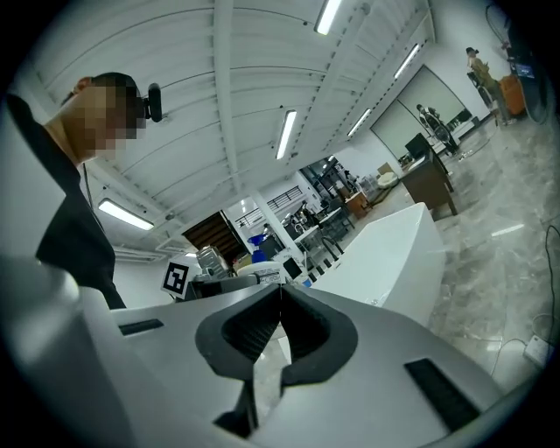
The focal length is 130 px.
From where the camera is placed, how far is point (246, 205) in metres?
4.294

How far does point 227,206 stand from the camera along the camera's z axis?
3.515 m

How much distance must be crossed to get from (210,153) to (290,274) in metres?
2.908

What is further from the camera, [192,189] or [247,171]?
[247,171]

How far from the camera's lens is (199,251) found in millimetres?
3206

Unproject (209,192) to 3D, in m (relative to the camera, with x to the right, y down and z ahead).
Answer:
(-1.784, -0.674, 3.001)

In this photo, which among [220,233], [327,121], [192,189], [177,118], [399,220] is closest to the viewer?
[399,220]

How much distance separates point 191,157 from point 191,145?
0.255 m

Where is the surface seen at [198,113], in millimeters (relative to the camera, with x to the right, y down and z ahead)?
(-1103, -1401, 1292)

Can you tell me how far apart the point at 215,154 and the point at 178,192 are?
112.4 cm

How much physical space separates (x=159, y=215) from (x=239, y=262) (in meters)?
2.104

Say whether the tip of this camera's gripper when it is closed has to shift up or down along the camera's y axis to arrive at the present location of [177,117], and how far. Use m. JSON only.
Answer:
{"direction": "up", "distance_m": 1.329}

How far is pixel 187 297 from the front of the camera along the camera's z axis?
7.00 inches

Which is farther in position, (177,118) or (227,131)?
(227,131)

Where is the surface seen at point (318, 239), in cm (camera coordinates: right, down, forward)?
(105.0, 56.6, 364.2)

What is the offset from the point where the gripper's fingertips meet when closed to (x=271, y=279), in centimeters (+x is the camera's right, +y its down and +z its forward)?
(-1.2, 6.0, 12.9)

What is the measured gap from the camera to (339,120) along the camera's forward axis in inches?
133.53

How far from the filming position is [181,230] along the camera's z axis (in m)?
3.030

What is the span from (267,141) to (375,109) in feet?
14.596

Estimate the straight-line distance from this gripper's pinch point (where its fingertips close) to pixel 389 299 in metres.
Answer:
0.673

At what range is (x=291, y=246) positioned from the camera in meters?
3.390

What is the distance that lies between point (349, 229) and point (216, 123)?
4330 mm

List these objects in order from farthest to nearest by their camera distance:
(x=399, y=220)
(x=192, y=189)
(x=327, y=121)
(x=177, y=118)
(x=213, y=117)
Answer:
(x=327, y=121), (x=192, y=189), (x=213, y=117), (x=177, y=118), (x=399, y=220)

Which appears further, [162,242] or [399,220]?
[162,242]

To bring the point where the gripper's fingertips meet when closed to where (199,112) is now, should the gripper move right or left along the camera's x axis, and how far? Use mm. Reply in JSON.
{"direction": "left", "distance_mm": 1084}

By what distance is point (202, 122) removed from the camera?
4.752 ft

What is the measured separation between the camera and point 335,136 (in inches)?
164.91
